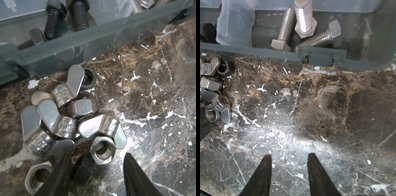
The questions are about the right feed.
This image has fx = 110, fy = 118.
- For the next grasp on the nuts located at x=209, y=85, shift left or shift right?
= left
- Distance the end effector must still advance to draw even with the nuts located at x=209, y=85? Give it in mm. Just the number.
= 82
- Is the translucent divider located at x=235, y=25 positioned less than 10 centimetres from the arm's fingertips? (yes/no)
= no
